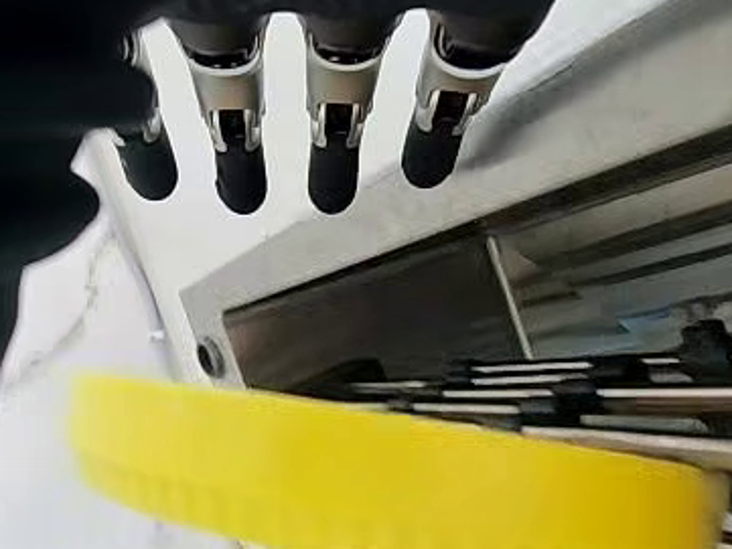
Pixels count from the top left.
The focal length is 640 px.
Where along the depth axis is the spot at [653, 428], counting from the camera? ~6.4 in.
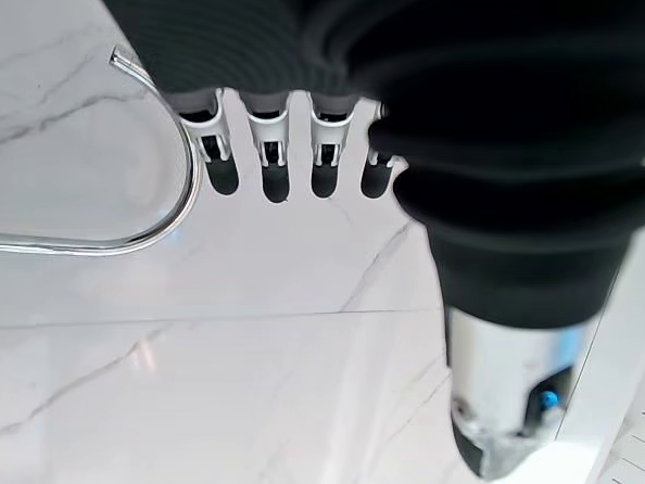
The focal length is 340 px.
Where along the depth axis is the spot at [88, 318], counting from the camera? ~17.6 in.
